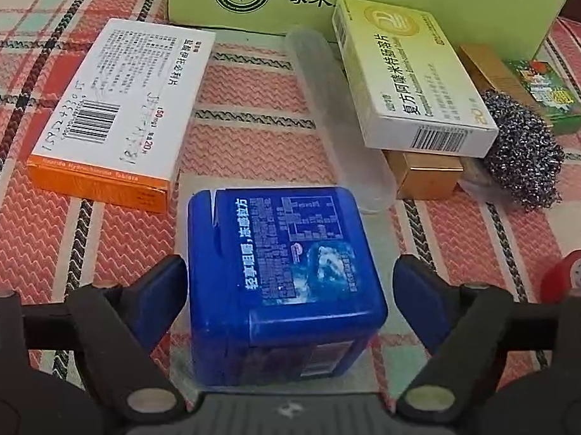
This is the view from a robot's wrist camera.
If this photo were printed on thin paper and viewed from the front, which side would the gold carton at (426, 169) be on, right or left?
Right
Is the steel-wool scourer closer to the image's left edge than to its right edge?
No
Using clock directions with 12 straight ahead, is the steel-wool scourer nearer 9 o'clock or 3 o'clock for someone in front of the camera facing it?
9 o'clock
